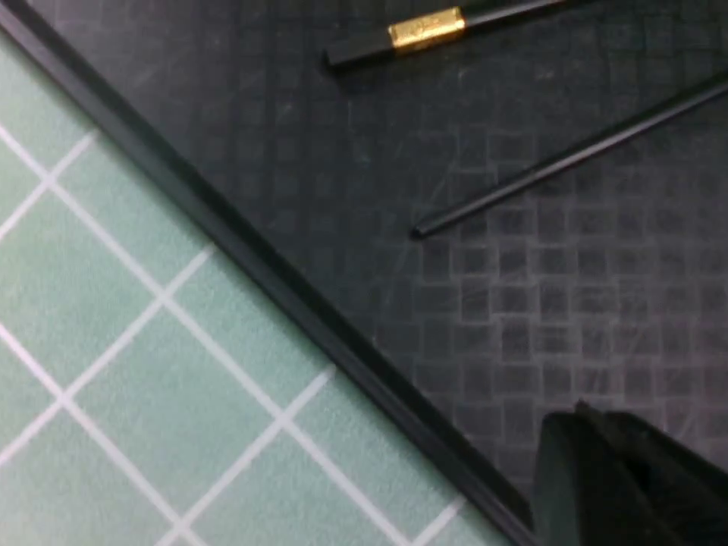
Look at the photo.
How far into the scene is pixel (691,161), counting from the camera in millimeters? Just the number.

199

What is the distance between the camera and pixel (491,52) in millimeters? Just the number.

204

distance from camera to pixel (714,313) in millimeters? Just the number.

192

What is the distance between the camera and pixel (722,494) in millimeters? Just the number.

89

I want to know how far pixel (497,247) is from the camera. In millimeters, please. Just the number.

195

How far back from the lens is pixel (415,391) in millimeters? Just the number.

189

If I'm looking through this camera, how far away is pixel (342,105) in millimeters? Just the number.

202

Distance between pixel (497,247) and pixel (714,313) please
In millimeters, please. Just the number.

61

